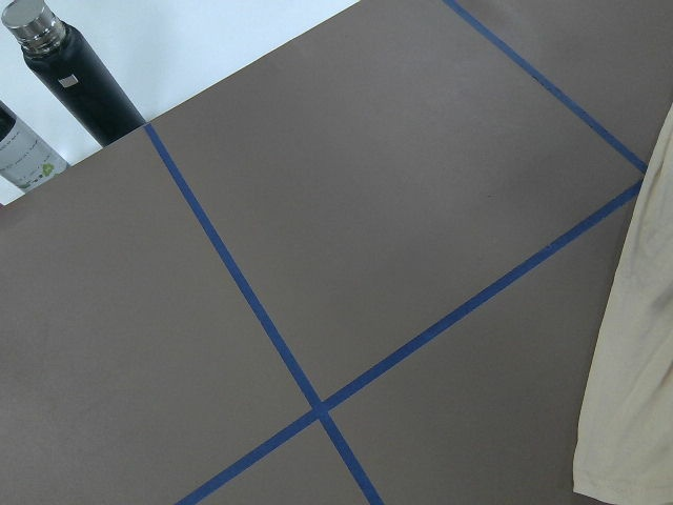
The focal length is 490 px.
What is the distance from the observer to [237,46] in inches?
28.68

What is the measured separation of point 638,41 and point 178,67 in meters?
0.61

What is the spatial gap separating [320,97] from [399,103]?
0.09 meters

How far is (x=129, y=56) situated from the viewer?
2.455ft

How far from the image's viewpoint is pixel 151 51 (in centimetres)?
74.7

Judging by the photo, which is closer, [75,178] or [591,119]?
[591,119]

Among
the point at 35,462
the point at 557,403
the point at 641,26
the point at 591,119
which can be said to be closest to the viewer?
the point at 557,403

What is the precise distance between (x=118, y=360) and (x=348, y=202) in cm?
28.1

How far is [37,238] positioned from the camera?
0.55 metres

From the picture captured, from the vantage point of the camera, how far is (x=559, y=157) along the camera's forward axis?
1.685ft

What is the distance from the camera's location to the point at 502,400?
1.399 ft

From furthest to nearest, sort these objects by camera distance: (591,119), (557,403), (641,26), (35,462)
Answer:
(641,26), (591,119), (35,462), (557,403)

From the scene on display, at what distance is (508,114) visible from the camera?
1.778 feet

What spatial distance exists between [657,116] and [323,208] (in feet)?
1.21

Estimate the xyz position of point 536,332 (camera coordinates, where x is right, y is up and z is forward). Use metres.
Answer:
(0.182, -0.071, 0.446)

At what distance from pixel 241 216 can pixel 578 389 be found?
0.37 metres

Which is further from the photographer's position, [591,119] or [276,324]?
[591,119]

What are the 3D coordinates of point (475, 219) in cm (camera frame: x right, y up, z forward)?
(14.1, 3.7, 49.7)

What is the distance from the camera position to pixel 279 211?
1.727 feet

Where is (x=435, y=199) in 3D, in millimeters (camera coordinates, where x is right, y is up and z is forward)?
(103, 59, 511)

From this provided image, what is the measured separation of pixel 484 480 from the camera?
0.40 m

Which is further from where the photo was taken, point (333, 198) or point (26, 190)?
point (26, 190)

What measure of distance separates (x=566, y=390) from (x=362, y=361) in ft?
0.59
